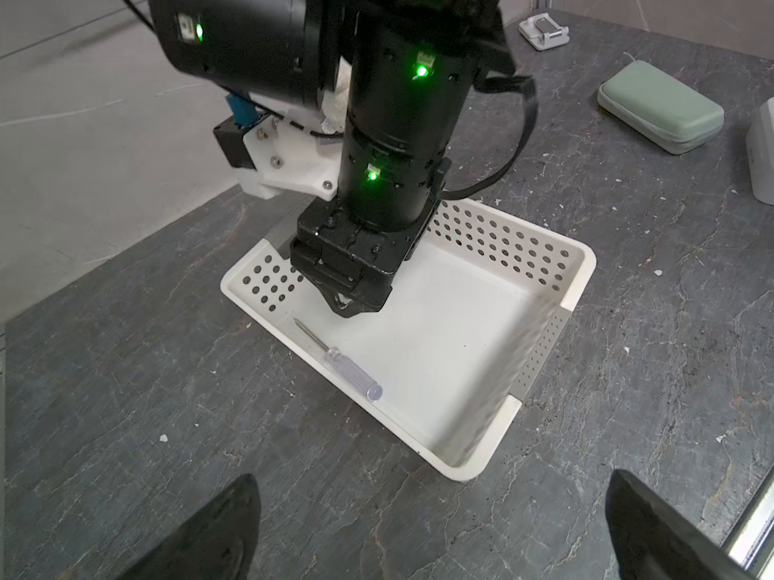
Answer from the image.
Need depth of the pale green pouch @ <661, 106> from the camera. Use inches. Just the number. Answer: 18.3
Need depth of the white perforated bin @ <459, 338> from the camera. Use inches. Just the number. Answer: 14.3
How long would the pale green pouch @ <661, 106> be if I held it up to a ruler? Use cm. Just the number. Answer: 15.8
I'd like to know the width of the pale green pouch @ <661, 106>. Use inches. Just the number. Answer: 3.4
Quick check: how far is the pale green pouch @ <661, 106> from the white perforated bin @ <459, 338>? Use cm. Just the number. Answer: 40.6
